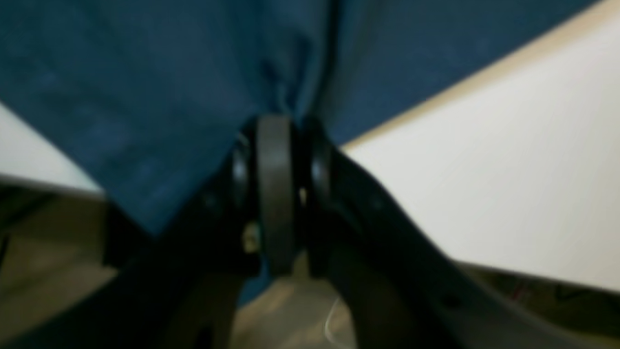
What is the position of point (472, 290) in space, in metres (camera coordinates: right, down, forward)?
(0.026, 0.018, 0.061)

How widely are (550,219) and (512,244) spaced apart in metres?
0.02

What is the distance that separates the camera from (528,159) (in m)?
0.13

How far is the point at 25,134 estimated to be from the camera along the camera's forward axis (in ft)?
0.34

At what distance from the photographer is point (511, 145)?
0.13 meters

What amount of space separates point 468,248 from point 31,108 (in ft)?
0.48

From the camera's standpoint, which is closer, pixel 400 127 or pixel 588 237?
pixel 400 127

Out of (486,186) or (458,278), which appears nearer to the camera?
(458,278)

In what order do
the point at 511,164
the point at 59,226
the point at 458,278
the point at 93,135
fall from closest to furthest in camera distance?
the point at 458,278 → the point at 93,135 → the point at 511,164 → the point at 59,226

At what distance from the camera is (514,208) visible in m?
0.14

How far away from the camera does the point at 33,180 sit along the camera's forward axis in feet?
0.35

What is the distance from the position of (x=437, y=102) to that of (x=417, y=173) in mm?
24

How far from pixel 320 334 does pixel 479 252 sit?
3.210ft

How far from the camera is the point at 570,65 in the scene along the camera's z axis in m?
0.12

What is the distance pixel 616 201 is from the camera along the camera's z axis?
14.0cm

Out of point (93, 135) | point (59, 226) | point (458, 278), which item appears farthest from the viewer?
point (59, 226)

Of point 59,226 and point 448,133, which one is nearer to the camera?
point 448,133

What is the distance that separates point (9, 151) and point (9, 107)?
1.3 cm

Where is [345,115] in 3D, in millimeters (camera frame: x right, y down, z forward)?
(10, -17, 110)

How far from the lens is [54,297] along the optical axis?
888 mm

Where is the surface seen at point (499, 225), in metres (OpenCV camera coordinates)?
(0.067, 0.018, 0.136)

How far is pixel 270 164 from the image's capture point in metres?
0.09

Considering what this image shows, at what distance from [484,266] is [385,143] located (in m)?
0.07
